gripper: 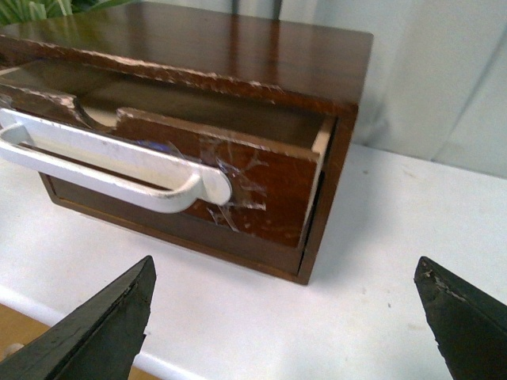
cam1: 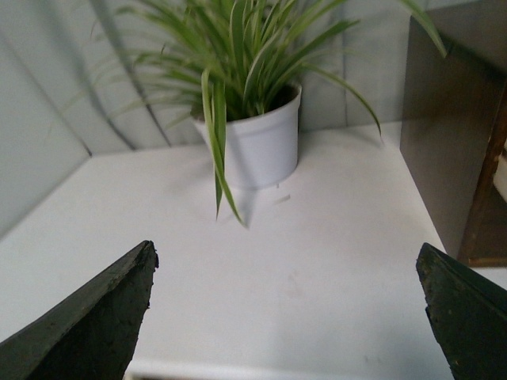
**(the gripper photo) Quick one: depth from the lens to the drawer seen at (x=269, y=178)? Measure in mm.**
Approximately 203mm.

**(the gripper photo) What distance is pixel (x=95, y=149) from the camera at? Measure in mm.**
237mm.

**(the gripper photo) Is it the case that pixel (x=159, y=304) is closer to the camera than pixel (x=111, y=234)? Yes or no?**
Yes.

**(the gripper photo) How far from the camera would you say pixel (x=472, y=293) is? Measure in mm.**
Maybe 80mm.

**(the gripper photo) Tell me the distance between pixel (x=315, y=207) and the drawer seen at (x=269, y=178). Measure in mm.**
The distance is about 91mm.

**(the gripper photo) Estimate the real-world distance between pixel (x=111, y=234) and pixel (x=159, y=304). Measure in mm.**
About 125mm, straight-line.

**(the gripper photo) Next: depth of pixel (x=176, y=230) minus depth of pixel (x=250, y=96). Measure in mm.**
Around 131mm, I think.

